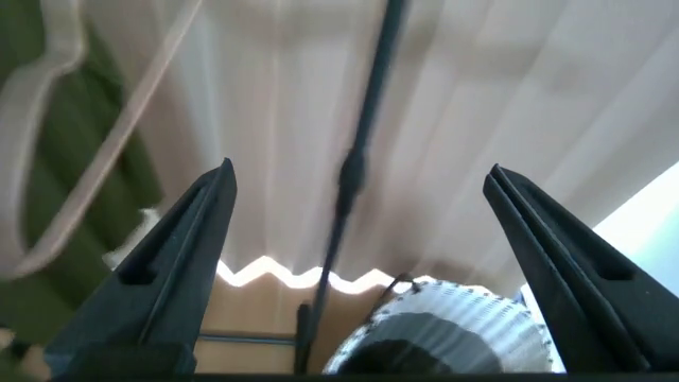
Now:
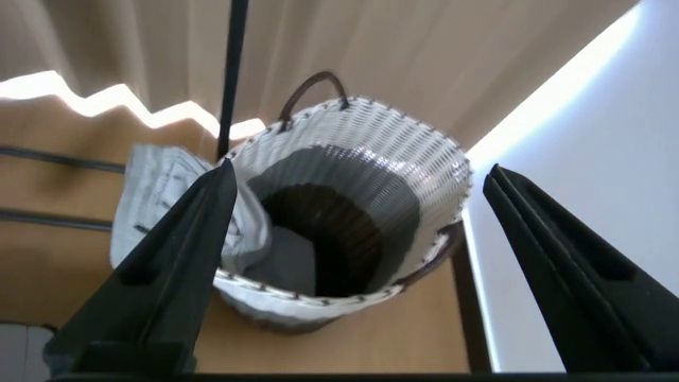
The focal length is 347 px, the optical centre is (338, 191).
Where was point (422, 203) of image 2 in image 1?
[503, 360]
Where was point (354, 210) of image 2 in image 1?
[431, 360]
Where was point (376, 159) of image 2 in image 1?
[447, 319]
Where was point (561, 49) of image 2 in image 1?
[606, 199]
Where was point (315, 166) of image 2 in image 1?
[390, 326]
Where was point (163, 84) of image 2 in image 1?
[249, 256]
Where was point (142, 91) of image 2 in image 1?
[232, 265]
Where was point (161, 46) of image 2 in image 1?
[249, 233]
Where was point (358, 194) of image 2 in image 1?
[433, 347]
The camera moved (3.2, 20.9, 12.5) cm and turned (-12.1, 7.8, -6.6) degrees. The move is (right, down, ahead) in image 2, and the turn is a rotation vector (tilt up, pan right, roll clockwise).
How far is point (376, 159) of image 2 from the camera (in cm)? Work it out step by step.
In image 1: (447, 319)
Lens distortion: small
Corrected for the turn = (447, 319) rotated by (12.1, -7.8, 6.6) degrees = (382, 246)
Disparity in y = 246 − 159 = 87 px
Pixels from centre = 246 − 191 = 55 px
Depth = (focal length × move down − pixels from centre × move ahead) / disparity = (347 × 20.9 − 55 × 12.5) / 87 = (7252.3 − 687.5) / 87 = 6564.8 / 87 = 75.5 cm
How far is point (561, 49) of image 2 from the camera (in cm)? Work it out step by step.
In image 1: (606, 199)
Lens distortion: small
Corrected for the turn = (606, 199) rotated by (12.1, -7.8, 6.6) degrees = (541, 154)
Disparity in y = 154 − 49 = 105 px
Pixels from centre = 154 − 191 = -37 px
Depth = (focal length × move down − pixels from centre × move ahead) / disparity = (347 × 20.9 − (-37) × 12.5) / 105 = (7252.3 − (-462.5)) / 105 = 7714.8 / 105 = 73.5 cm
